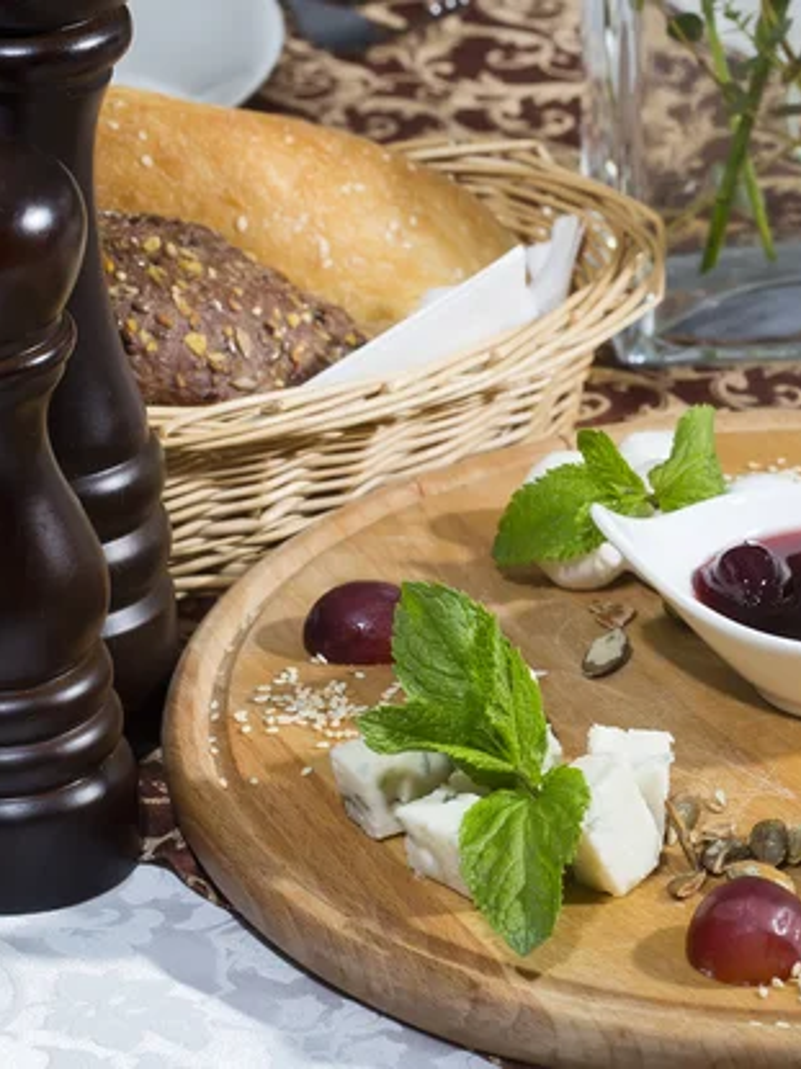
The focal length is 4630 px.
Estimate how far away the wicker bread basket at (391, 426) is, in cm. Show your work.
Endpoints: (595, 180), (184, 595)
Real size ≈ 16.0 cm
Size in the image = sqrt((595 - 184)^2 + (595 - 180)^2) = 584 px
Depth = focal length * real size / size in the image = 4630 * 16.0 / 584 = 126.8 cm
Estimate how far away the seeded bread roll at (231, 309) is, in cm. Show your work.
Endpoints: (118, 334), (364, 336)
Real size ≈ 6.7 cm
Size in the image = sqrt((364 - 118)^2 + (336 - 334)^2) = 246 px
Depth = focal length * real size / size in the image = 4630 * 6.7 / 246 = 126.1 cm
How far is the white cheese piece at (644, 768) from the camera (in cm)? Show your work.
Endpoints: (665, 731), (665, 836)
Real size ≈ 2.6 cm
Size in the image = 836 - 731 = 105 px
Depth = focal length * real size / size in the image = 4630 * 2.6 / 105 = 114.6 cm
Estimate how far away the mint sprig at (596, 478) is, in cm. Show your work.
Endpoints: (494, 539), (715, 437)
Real size ≈ 6.5 cm
Size in the image = sqrt((715 - 494)^2 + (539 - 437)^2) = 243 px
Depth = focal length * real size / size in the image = 4630 * 6.5 / 243 = 123.8 cm
